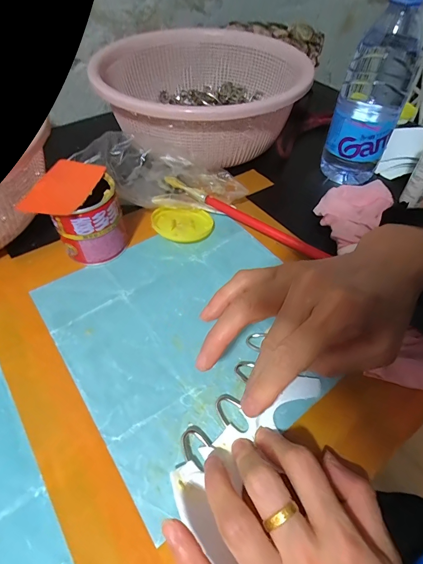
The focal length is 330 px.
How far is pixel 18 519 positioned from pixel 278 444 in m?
0.169

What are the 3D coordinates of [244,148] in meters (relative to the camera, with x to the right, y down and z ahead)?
(0.041, -0.166, 0.412)

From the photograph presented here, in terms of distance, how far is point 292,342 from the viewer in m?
0.192

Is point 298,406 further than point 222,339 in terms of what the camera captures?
Yes

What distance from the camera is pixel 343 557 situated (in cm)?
16.4

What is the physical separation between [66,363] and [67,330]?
33 millimetres

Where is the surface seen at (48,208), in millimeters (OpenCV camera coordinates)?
(-138, -63, 281)

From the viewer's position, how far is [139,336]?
0.949 feet

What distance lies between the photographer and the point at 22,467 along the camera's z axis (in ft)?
0.736

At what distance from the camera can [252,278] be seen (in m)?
0.230

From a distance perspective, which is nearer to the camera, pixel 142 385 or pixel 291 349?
pixel 291 349

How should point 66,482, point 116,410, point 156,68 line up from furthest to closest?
point 156,68
point 116,410
point 66,482

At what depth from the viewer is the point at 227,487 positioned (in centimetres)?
18.3

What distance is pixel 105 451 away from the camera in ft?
0.758

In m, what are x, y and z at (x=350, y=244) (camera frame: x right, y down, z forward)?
(0.138, -0.037, 0.330)

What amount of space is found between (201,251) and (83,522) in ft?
0.803

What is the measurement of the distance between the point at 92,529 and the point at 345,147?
43.8cm

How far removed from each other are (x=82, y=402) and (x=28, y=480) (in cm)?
5.6

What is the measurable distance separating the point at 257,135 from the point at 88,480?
38.1 cm

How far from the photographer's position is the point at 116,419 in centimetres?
24.5

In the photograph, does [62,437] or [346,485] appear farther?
[62,437]

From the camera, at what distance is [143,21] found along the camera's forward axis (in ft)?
1.693

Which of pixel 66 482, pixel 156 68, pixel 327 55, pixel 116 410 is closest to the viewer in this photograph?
pixel 66 482
